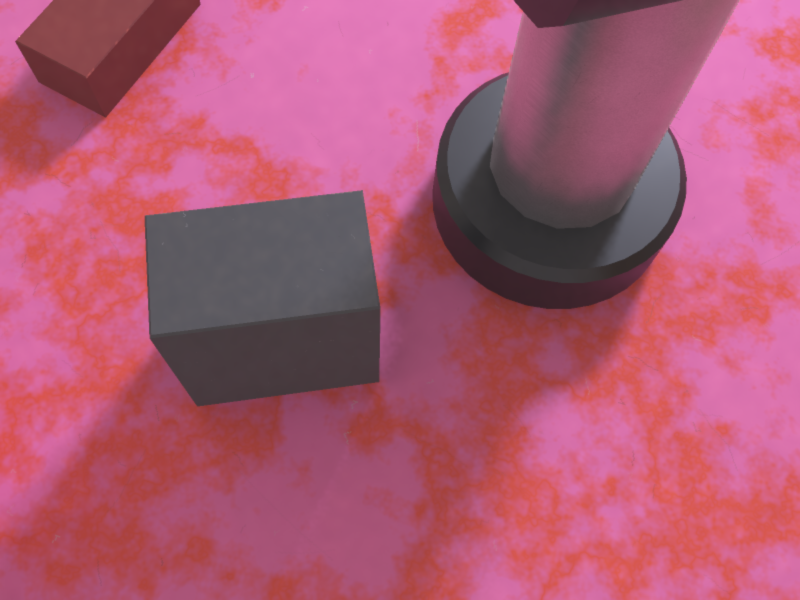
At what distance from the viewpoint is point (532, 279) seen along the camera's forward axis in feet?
1.09

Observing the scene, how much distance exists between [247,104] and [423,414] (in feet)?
0.54

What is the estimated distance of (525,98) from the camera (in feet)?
0.93

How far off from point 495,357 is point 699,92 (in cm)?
16.5

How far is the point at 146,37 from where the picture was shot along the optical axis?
0.39 metres

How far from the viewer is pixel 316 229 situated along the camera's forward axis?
0.926 feet

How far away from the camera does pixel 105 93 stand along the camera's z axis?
0.38m

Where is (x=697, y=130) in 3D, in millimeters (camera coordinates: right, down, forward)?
(136, -77, 396)

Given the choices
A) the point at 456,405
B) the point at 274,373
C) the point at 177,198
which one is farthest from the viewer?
the point at 177,198

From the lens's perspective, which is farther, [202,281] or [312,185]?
[312,185]

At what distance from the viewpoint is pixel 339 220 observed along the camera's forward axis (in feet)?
0.93

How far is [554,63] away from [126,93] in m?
0.22

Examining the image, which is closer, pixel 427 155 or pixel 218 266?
pixel 218 266

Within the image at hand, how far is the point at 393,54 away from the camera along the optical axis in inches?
16.05

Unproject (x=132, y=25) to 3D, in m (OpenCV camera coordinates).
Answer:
(-0.115, -0.118, 0.374)

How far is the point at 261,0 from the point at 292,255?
193mm

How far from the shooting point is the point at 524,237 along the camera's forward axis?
1.094 ft
